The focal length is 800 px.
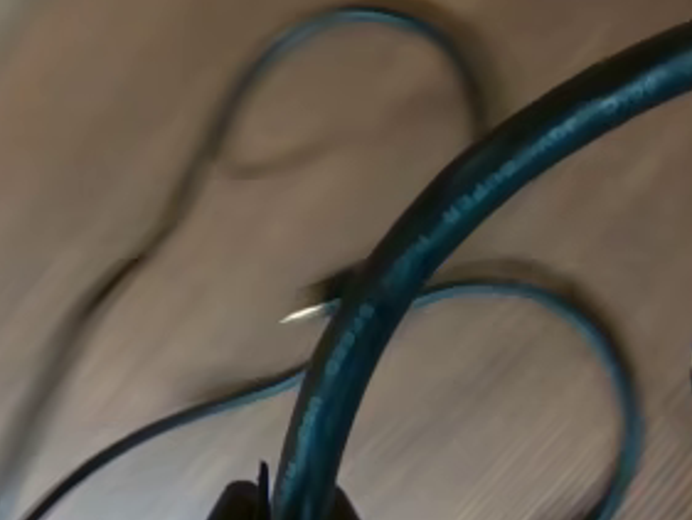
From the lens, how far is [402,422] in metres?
0.306

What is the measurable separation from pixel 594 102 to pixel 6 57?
39.4 cm

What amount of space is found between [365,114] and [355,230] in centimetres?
4.7

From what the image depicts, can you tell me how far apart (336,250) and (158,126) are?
0.351 feet

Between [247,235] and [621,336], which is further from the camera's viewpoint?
[247,235]

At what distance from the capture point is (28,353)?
1.241 ft

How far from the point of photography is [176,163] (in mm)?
356

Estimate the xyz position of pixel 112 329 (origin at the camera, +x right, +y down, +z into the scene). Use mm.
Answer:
(-108, 32, 361)

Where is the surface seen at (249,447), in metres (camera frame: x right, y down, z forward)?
(-0.040, 0.077, 0.330)

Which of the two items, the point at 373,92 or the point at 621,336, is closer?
the point at 621,336

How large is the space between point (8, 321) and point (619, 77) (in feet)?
1.203

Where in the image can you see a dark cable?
(493,156)

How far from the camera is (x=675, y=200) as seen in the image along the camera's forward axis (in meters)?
0.278

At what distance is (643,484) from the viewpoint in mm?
274

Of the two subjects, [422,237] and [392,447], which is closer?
[422,237]

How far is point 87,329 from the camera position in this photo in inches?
14.41

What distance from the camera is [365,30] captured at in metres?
0.326

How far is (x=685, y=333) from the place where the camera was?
10.76 inches
